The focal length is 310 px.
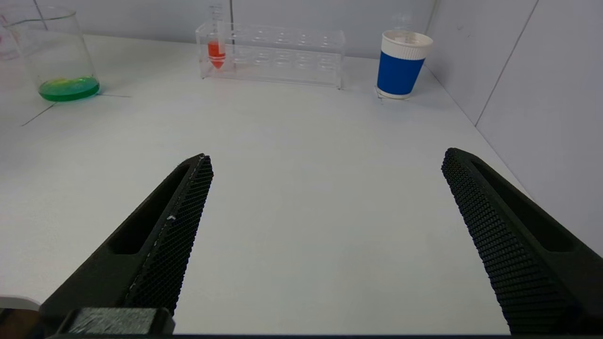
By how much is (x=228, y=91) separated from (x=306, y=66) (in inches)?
5.93

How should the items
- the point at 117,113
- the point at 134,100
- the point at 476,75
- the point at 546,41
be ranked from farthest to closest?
the point at 476,75 > the point at 134,100 > the point at 117,113 > the point at 546,41

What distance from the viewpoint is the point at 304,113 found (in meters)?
0.442

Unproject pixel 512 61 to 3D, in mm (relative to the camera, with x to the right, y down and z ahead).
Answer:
(264, -142, 386)

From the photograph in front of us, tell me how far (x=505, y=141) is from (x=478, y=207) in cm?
35.9

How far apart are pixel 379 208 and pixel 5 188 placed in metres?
0.357

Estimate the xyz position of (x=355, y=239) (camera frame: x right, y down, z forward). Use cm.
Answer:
(4.6, 5.8, 27.2)

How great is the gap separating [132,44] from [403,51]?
1.728 ft

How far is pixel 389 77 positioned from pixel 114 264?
484 mm

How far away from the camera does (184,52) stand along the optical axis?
1.977ft

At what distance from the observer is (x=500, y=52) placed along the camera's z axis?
1.344 feet

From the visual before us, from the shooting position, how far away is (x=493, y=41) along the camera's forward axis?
0.425 meters

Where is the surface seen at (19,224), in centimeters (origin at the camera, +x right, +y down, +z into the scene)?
(-24.0, 4.3, 25.6)

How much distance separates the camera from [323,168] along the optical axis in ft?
1.139

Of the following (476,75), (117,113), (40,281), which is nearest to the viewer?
(40,281)

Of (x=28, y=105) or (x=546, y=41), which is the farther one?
(x=28, y=105)

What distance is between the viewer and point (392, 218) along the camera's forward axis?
0.966 feet

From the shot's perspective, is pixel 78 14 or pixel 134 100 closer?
pixel 134 100

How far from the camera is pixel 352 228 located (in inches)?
11.07

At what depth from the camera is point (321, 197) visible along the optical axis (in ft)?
1.019

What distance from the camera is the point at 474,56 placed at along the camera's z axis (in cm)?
46.9

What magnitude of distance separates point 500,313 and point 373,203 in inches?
5.31

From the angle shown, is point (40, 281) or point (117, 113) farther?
point (117, 113)
